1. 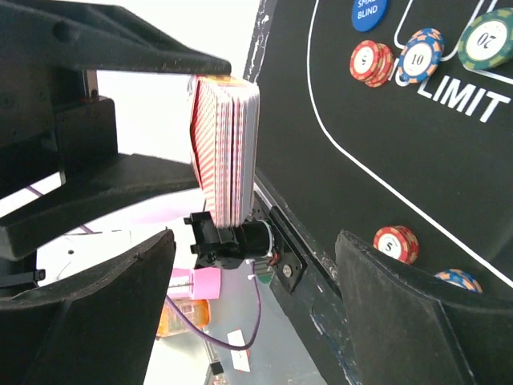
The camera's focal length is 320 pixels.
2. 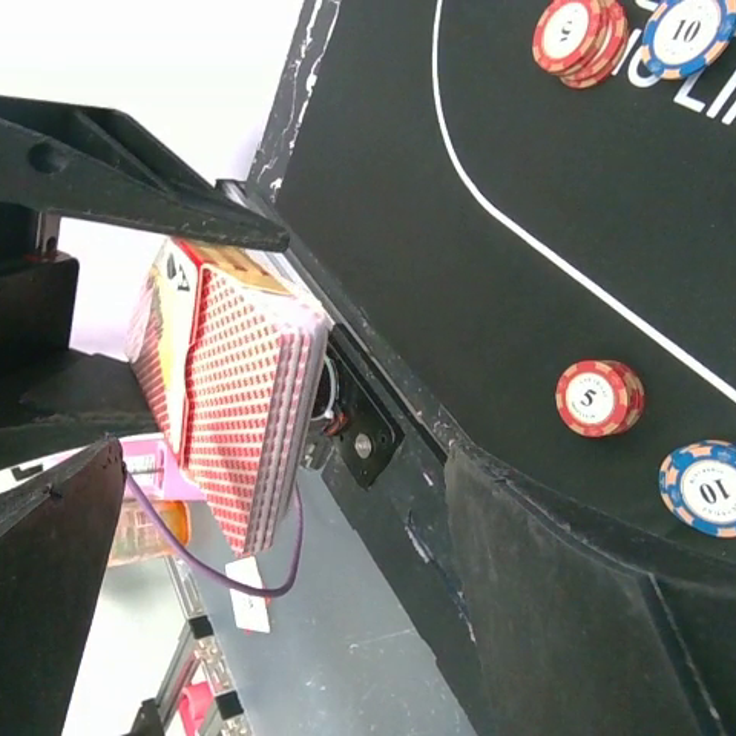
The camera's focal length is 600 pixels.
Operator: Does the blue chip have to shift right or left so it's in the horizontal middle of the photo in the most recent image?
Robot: left
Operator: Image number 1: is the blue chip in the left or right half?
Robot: right
